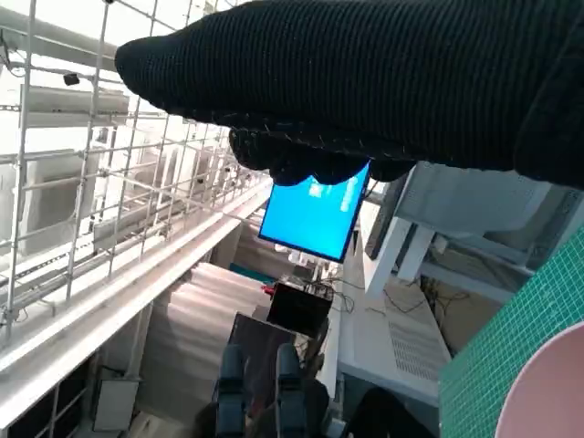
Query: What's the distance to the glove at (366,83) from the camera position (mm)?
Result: 62 mm or so.
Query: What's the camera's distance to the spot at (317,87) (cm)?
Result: Around 6.5 cm.
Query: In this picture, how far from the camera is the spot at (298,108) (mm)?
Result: It's roughly 68 mm from the lens.
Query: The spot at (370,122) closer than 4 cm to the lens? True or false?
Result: False
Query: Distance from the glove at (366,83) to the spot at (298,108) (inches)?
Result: Around 0.5 in.
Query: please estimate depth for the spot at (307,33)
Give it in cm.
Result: Approximately 6.4 cm.
